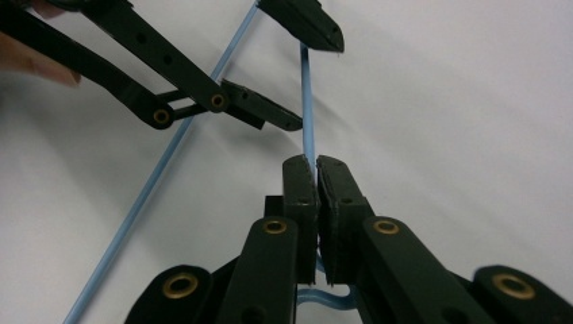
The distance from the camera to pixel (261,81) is 184 millimetres.
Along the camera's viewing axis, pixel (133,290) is 138 millimetres out.
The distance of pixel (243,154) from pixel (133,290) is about 85 millimetres.
